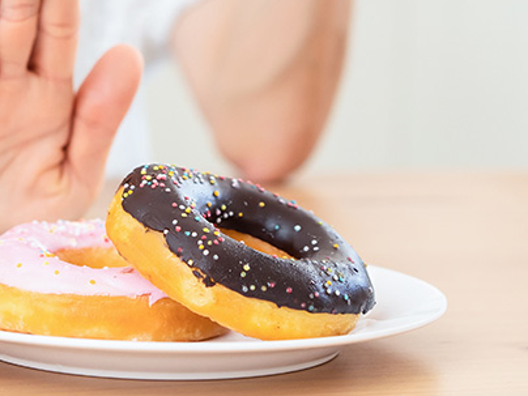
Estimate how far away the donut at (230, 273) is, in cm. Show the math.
Endpoints: (114, 193), (362, 316)
Physical span ≈ 9.4 cm
Span in pixels = √((362 - 114)² + (316 - 193)²) = 277 px
Focal length ≈ 1490 px
Distance = focal length · physical span / span in pixels = 1490 · 9.4 / 277 = 50.6 cm
